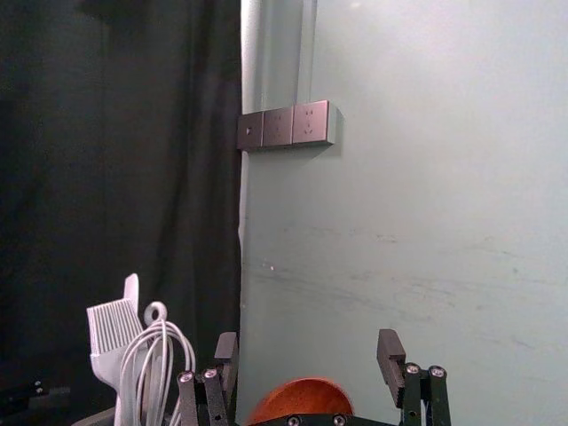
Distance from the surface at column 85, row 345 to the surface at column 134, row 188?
35.7 centimeters.
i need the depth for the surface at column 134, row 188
77.9 centimeters.
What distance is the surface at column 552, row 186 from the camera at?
53.5 centimeters.
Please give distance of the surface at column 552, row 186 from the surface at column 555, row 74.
17.3 centimeters.
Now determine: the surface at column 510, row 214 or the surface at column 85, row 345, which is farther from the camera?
The surface at column 85, row 345.
